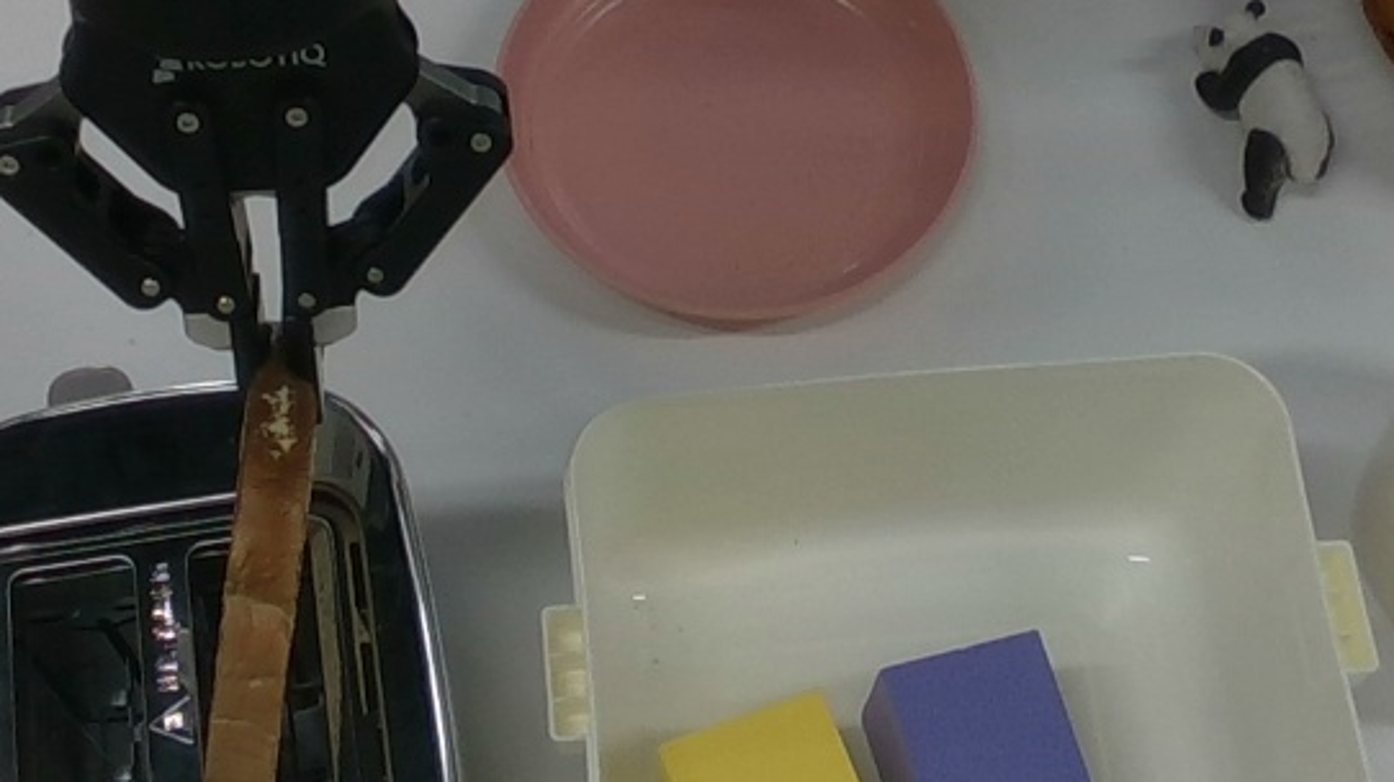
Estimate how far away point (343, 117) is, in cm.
55.0
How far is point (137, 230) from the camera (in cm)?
58.5
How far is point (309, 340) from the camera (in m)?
0.59
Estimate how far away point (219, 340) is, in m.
0.59
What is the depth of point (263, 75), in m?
0.54
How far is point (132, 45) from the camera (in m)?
0.51
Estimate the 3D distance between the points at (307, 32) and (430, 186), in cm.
6.5
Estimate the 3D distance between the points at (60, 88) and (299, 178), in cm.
6.0
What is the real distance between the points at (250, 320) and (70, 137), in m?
0.07
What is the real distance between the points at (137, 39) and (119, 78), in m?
0.03
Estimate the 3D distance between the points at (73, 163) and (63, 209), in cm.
1.3
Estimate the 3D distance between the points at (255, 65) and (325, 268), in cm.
6.0
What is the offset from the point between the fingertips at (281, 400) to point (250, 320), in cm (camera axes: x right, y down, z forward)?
-0.3, -2.1, -2.9
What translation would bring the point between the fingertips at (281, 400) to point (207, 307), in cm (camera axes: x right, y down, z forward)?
-1.2, -2.4, -3.7
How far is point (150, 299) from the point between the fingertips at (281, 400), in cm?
5.4
